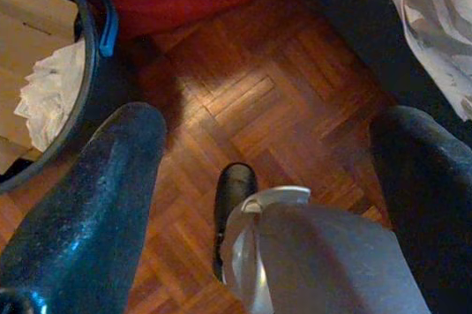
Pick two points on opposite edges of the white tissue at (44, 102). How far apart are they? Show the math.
Real size: about 12.9 cm
Endpoints: (30, 136), (69, 46)
Size in the image = sqrt((69 - 30)^2 + (136 - 46)^2) = 98 px
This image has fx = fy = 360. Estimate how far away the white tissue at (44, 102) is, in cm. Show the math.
Distance from the camera = focal length * real size / size in the image = 360 * 12.9 / 98 = 47.4 cm
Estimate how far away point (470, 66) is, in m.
0.386
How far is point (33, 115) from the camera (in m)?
0.472
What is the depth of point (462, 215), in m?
0.064
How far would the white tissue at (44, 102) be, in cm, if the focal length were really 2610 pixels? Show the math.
Distance from the camera = focal length * real size / size in the image = 2610 * 12.9 / 98 = 343.6 cm
